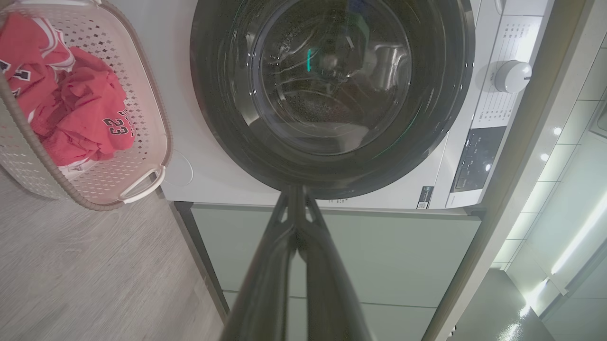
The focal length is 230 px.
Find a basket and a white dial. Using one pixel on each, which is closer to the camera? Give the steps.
Basket: pixel (142, 123), depth: about 48.1 cm
White dial: pixel (512, 76), depth: about 40.1 cm
Depths: 40.1 < 48.1
Answer: white dial
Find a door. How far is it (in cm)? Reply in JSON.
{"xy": [332, 94], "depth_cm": 48.2}
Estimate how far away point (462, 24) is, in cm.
34.3
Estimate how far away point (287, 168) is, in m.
0.522
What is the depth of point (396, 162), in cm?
47.8
